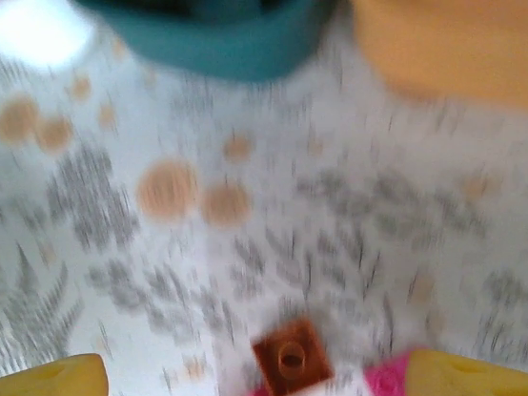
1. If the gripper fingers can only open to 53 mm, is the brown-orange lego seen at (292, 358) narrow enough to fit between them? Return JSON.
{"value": true}
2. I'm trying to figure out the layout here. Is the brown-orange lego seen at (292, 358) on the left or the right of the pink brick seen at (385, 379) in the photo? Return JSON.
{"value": "left"}
